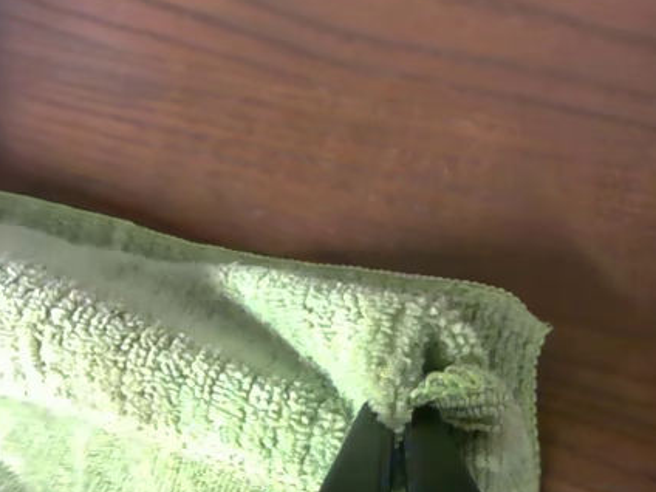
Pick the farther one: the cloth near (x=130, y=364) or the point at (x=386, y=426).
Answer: The cloth near (x=130, y=364)
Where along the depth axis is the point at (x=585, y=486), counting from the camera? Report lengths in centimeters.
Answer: 12.5 cm
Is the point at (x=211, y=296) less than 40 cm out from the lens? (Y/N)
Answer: Y
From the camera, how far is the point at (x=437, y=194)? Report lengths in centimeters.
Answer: 16.2 cm
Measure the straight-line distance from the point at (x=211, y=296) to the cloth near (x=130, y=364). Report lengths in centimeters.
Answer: 2.8 cm
